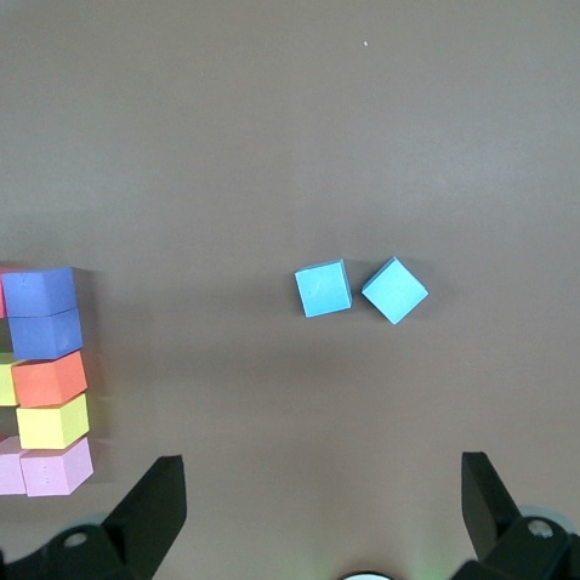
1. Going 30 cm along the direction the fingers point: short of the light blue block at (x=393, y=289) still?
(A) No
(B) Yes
B
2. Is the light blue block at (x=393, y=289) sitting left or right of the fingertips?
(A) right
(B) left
A
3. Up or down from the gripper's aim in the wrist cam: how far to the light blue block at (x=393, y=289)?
Up: 1.0 cm.
